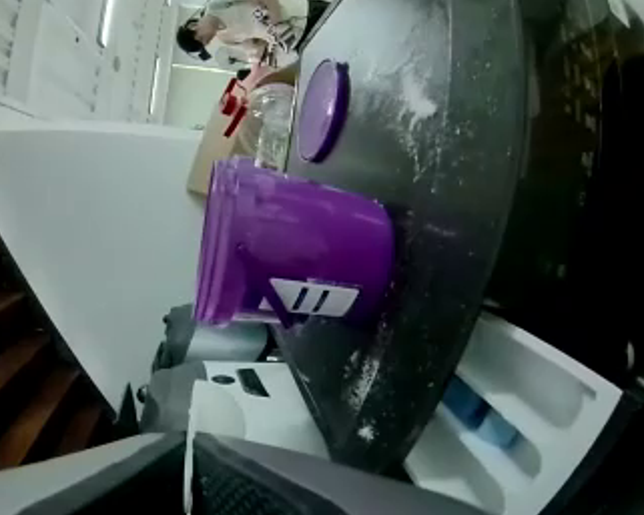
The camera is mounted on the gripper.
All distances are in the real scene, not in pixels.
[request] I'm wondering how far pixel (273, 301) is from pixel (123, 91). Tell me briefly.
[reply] Just about 4649 mm.
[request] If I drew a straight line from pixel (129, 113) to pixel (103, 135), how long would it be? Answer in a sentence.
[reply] The distance is about 3323 mm.
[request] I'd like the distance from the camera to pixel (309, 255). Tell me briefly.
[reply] 247 mm from the camera.
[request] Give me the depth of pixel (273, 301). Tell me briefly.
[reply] Roughly 243 mm.
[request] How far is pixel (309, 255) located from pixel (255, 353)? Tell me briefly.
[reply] Around 943 mm.
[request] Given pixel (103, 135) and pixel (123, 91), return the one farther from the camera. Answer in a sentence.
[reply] My answer is pixel (123, 91).
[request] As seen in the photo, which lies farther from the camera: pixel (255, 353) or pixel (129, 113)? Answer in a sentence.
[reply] The more distant is pixel (129, 113).
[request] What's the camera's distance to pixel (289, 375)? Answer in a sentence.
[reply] It's roughly 692 mm from the lens.
